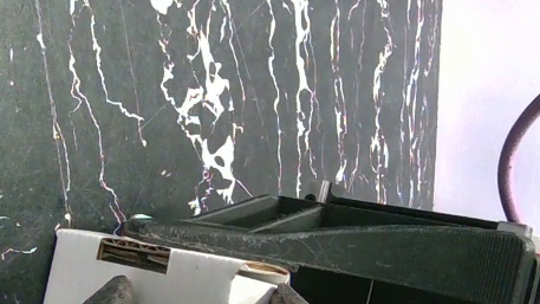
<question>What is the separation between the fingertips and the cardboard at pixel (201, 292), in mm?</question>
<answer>about 14mm</answer>
